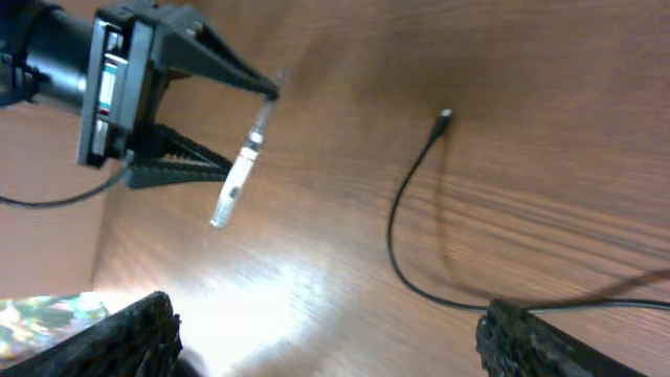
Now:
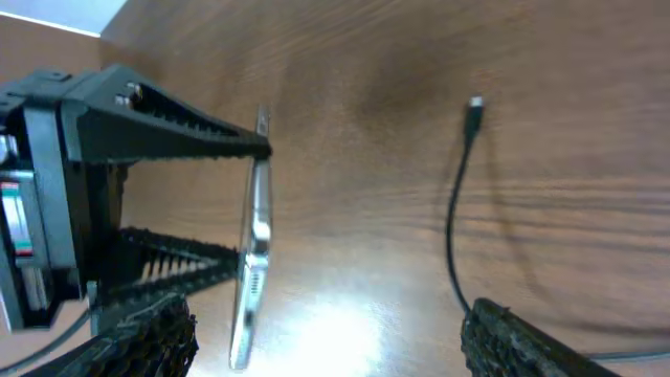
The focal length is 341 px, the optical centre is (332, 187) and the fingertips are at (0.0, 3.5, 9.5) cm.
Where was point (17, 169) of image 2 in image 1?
[118, 56]
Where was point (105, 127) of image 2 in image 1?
[177, 46]
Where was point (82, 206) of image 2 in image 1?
[144, 95]
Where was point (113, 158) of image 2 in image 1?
[175, 67]
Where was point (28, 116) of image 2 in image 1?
[136, 26]
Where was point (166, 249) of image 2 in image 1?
[185, 147]
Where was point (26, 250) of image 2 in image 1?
[105, 110]
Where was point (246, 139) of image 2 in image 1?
[263, 83]
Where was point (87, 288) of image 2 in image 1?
[126, 153]
